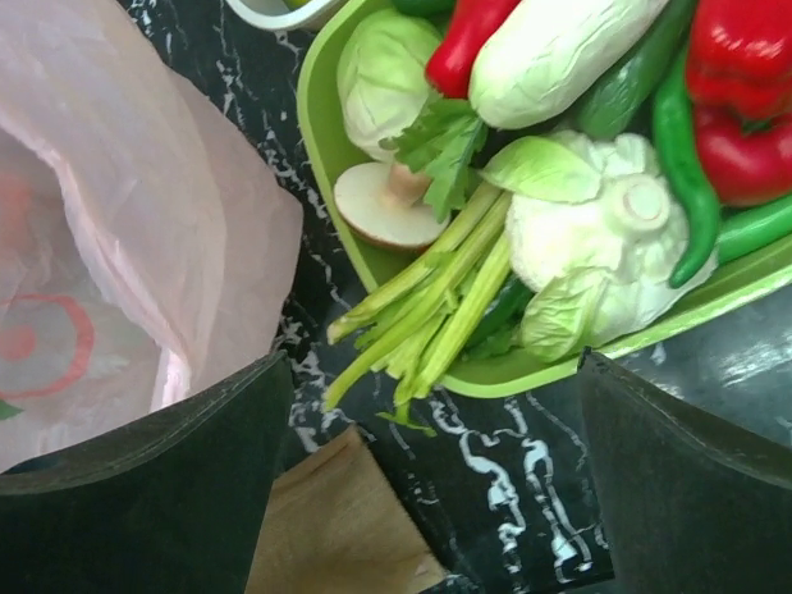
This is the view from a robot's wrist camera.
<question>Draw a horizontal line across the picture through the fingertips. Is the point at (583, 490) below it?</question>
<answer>Yes.</answer>
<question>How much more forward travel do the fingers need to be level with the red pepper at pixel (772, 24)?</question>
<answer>The forward distance from the fingertips along the approach axis to the red pepper at pixel (772, 24) is 15.3 centimeters.</answer>
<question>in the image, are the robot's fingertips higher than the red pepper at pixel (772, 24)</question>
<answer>No.</answer>
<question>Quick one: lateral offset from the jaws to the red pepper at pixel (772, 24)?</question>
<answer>The off-center distance of the red pepper at pixel (772, 24) from the gripper centerline is 14.4 centimeters to the right.</answer>
